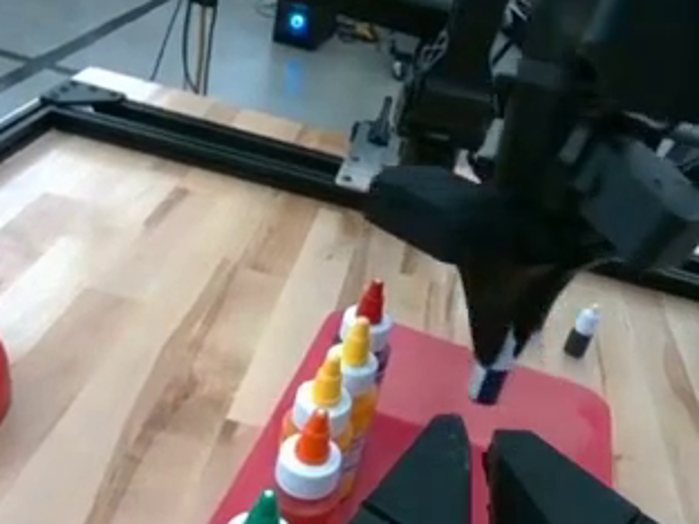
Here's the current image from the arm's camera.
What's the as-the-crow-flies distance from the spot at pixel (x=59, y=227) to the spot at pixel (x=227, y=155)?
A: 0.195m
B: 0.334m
A
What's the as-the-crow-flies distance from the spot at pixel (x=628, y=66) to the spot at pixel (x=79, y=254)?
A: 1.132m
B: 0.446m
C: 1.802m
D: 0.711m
B
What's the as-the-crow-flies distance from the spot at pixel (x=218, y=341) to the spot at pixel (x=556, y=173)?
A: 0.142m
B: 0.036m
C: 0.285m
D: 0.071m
C
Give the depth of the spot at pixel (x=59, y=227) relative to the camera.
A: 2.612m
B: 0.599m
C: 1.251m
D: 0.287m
B
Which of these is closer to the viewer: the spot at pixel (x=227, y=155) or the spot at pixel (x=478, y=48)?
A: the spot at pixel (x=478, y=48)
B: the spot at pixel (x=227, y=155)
A
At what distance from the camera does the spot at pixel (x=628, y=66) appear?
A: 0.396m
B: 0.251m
B
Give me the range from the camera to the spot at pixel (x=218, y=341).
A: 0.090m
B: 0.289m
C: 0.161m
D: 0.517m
D
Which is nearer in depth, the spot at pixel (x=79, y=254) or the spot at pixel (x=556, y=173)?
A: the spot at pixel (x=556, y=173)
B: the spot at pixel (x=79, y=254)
A
